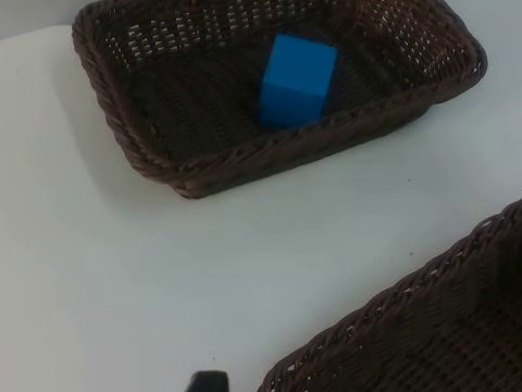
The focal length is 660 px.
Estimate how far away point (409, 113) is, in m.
0.539
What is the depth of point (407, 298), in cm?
41.7
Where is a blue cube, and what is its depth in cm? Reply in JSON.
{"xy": [301, 63], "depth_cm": 51.3}
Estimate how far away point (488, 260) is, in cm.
44.7
